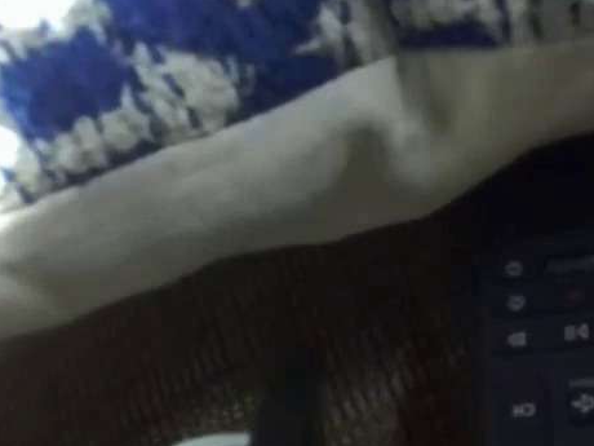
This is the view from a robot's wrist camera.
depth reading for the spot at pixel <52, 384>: 27.6 cm
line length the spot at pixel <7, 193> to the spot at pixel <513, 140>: 8.7 cm
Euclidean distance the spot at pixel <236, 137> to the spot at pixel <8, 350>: 16.5 cm
